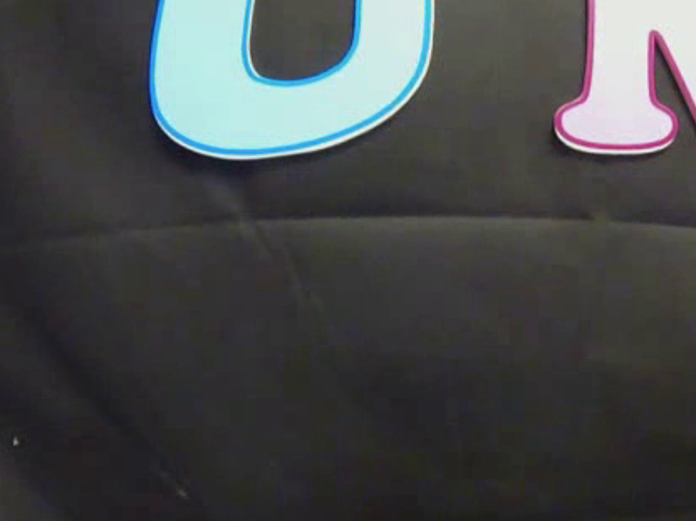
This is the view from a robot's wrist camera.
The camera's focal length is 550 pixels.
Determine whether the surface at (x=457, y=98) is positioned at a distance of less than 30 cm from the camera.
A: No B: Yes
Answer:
A
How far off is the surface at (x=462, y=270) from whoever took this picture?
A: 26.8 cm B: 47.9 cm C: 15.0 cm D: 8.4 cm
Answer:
B
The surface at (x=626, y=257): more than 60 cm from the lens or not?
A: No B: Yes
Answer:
A
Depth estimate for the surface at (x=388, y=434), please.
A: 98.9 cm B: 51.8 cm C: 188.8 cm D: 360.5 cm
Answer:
B
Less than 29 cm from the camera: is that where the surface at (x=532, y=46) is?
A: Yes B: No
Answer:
B
